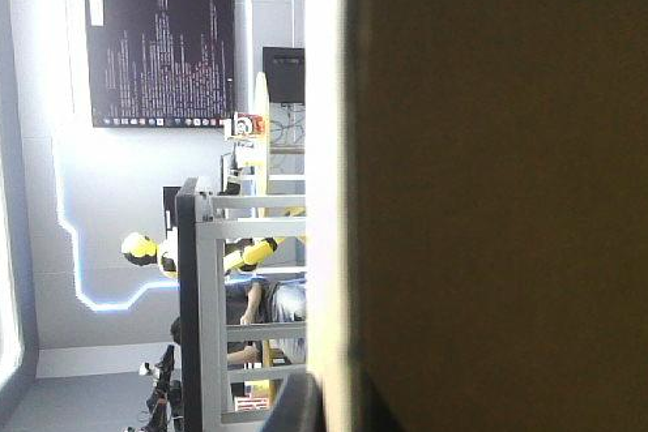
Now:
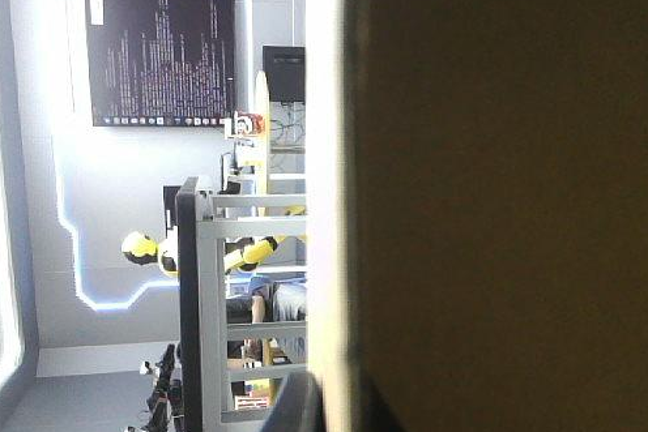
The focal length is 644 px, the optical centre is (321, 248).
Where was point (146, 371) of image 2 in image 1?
[146, 372]
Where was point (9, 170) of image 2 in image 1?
[9, 171]
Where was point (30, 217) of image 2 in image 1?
[30, 218]
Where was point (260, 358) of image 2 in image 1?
[260, 359]
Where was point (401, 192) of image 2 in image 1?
[396, 194]
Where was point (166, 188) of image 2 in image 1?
[166, 189]
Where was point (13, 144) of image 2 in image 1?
[13, 145]
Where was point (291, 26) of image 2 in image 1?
[291, 27]
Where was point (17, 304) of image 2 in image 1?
[17, 305]
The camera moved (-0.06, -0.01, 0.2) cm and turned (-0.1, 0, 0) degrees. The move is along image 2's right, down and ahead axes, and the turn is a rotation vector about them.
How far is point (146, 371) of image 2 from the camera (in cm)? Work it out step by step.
Same point in image 1: (146, 372)
Lens distortion: small
Without the rotation = (146, 372) rotated by (0.1, 0, 0) degrees = (146, 371)
Parallax in x = 146 - 146 = 0 px, too small to triangulate
Estimated depth ~ 253.6 cm
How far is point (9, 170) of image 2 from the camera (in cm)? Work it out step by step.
Same point in image 1: (9, 171)
Lens distortion: small
Without the rotation = (9, 171) rotated by (0.1, 0, 0) degrees = (9, 170)
Parallax in x = 9 - 9 = 0 px, too small to triangulate
Estimated depth ~ 545.9 cm
